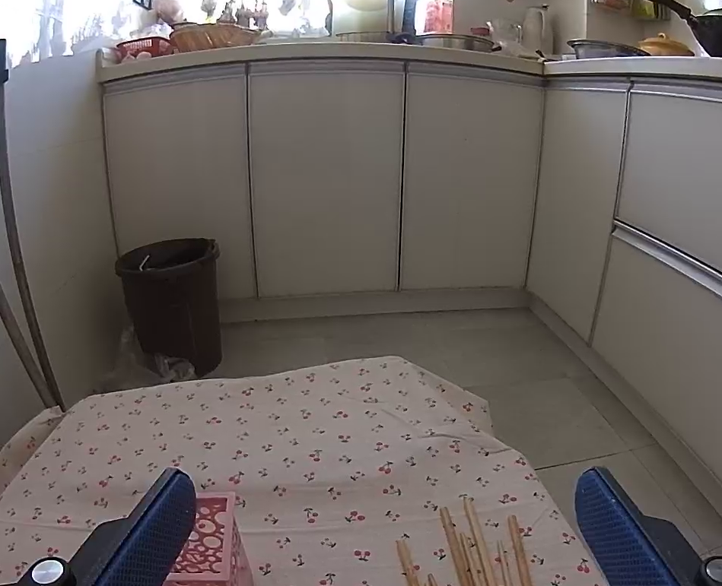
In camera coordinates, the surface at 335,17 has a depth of five feet.
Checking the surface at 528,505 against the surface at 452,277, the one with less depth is the surface at 528,505.
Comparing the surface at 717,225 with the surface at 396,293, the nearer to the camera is the surface at 717,225.
